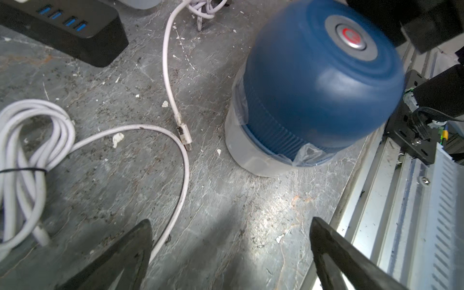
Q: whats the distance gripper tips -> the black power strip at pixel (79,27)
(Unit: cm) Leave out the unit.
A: 20.0
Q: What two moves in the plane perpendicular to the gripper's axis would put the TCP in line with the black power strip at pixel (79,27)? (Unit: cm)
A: 13.3 left, then 10.5 up
